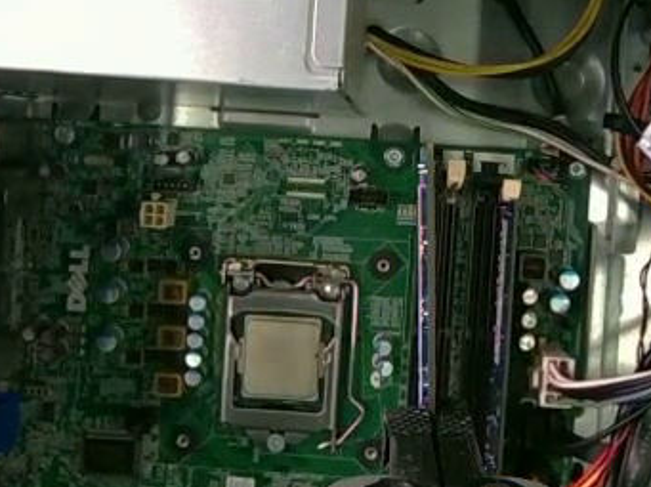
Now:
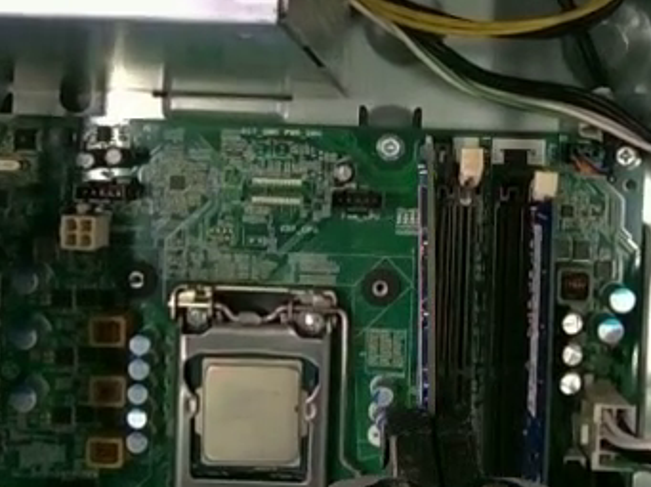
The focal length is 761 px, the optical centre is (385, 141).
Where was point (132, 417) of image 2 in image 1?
[189, 358]
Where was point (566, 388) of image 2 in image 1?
[523, 346]
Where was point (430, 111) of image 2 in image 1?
[426, 129]
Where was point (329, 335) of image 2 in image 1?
[343, 300]
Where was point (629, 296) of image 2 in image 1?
[575, 277]
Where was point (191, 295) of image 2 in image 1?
[238, 266]
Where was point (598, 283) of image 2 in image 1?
[552, 267]
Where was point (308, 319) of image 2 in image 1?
[327, 288]
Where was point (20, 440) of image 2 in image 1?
[100, 374]
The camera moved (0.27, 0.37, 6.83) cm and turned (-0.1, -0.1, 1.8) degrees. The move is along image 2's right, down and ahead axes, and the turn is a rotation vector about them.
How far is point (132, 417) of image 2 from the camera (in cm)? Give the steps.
In image 1: (189, 358)
Lens distortion: small
Corrected for the turn = (189, 358) rotated by (0.1, 0.1, -1.8) degrees = (197, 362)
Shift in x = 197 - 132 = 65 px
Pixels from centre = 197 - 385 = -188 px
Depth = (focal length × move right - pixels from centre × move ahead) / shift = (761 × 0.27 - (-188) × 6.83) / 65 = (205.47 - (-1284.04)) / 65 = 1489.51 / 65 = 22.9 cm
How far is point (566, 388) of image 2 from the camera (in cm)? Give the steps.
In image 1: (523, 346)
Lens distortion: small
Corrected for the turn = (523, 346) rotated by (0.1, 0.1, -1.8) degrees = (531, 340)
Shift in y = 340 - 388 = -48 px
Pixels from centre = 340 - 141 = 199 px
Depth = (focal length × move down - pixels from centre × move ahead) / shift = (761 × 0.37 - 199 × 6.83) / (-48) = (281.57 - 1359.17) / (-48) = -1077.6 / (-48) = 22.4 cm
